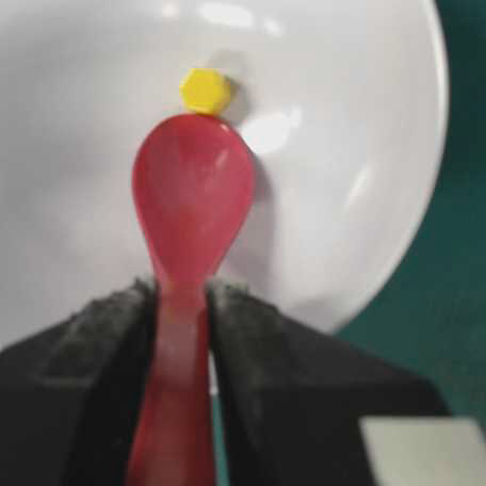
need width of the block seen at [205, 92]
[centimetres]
1.8 centimeters.
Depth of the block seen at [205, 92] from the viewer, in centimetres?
22.6 centimeters.
